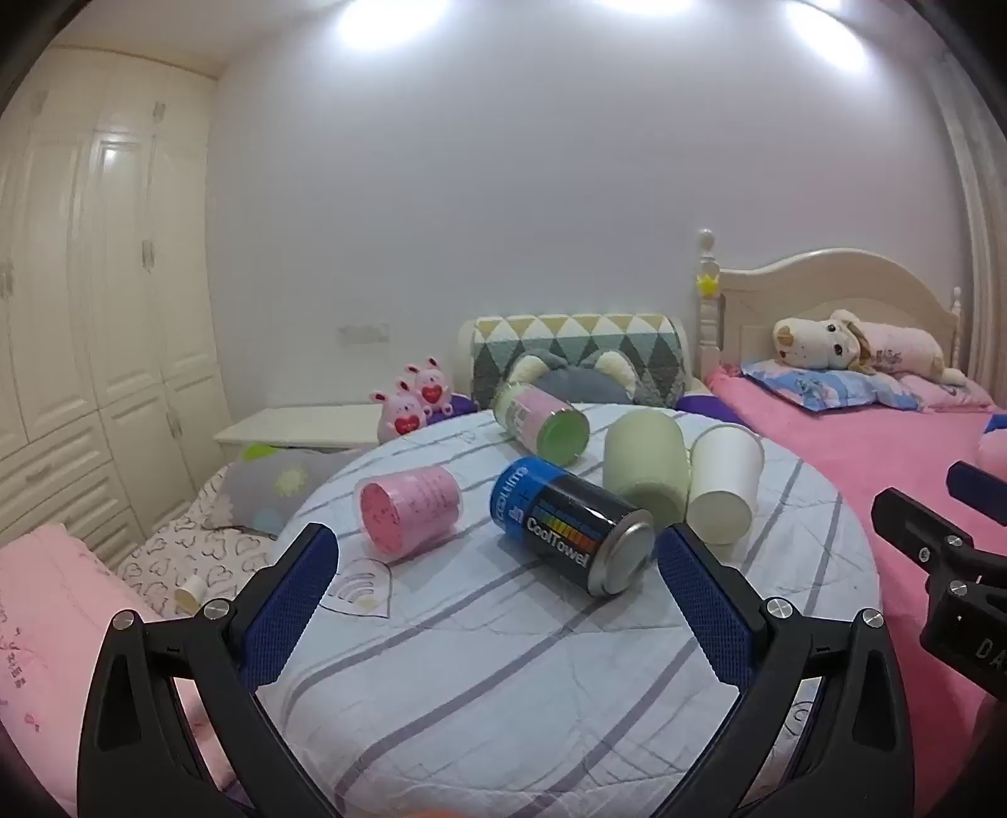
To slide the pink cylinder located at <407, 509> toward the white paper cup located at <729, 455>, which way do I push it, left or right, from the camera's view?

right

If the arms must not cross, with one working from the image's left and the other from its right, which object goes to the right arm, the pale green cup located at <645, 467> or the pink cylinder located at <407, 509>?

the pale green cup

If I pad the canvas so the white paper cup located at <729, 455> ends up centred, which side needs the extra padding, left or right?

right

